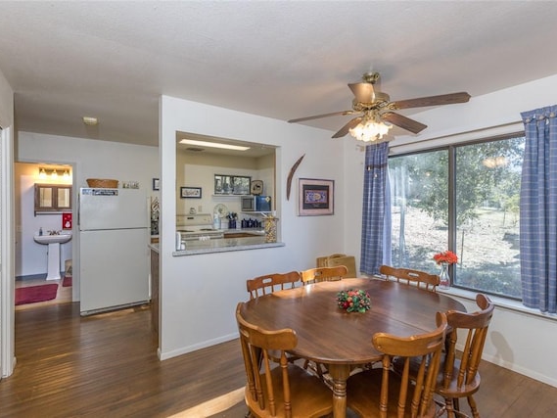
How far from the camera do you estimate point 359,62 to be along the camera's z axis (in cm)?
212

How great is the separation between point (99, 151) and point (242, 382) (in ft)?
12.8

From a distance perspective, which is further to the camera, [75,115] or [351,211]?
[351,211]

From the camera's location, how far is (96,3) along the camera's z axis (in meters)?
1.51

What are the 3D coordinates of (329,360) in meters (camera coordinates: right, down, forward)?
(0.23, 0.67, 1.32)

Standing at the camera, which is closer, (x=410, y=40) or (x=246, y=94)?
(x=410, y=40)

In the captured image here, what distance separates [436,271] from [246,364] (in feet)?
8.83

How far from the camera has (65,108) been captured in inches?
121

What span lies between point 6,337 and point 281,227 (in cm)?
274

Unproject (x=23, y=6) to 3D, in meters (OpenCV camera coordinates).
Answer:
(-1.33, -1.06, 1.53)

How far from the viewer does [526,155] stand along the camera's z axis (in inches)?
98.0

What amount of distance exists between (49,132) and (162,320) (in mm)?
3140

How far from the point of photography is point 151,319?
3730 mm

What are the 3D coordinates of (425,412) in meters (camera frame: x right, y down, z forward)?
(0.69, 0.96, 1.40)

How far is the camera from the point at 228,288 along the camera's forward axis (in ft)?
10.6

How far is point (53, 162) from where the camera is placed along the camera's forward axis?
4148 millimetres

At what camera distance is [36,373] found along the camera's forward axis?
99.2 inches

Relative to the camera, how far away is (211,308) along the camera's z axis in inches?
123

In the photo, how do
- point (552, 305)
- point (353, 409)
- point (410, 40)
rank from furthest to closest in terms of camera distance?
point (552, 305) > point (410, 40) > point (353, 409)

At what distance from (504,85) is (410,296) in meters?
2.01

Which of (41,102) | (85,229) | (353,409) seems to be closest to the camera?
(353,409)

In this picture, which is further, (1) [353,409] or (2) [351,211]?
(2) [351,211]

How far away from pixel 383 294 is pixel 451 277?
4.57ft
